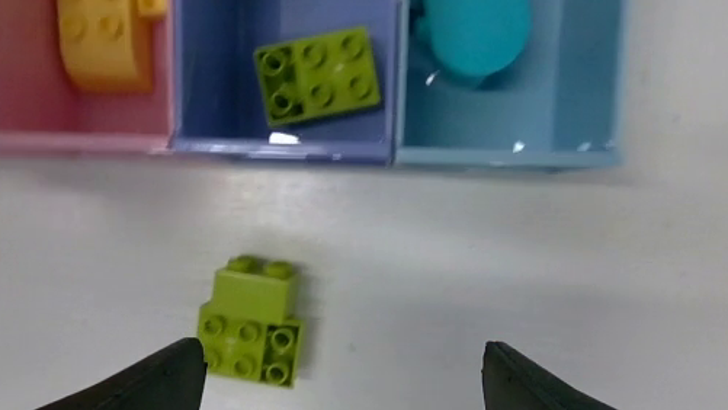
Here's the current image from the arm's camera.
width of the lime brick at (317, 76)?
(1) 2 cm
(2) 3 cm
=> (2)
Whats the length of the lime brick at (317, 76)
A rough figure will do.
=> 5 cm
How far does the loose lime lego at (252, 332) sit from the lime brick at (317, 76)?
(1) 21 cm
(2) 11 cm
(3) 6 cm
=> (2)
